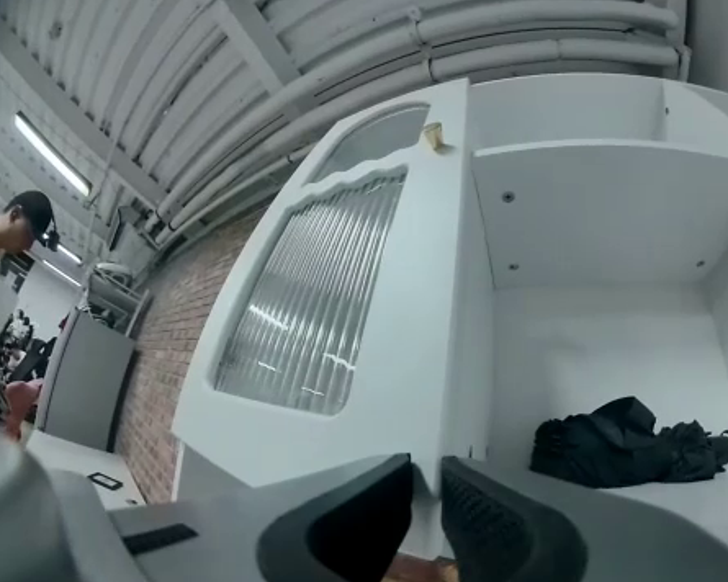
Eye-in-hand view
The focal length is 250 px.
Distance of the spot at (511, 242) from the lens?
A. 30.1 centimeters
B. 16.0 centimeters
A
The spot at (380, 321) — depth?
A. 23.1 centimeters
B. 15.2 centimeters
B
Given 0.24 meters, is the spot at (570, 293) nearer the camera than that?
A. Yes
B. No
B
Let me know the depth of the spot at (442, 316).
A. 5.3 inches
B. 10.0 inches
A
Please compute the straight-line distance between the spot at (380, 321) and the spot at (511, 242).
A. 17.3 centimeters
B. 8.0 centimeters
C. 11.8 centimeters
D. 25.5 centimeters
D
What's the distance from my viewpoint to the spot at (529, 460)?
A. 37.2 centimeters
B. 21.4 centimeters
B
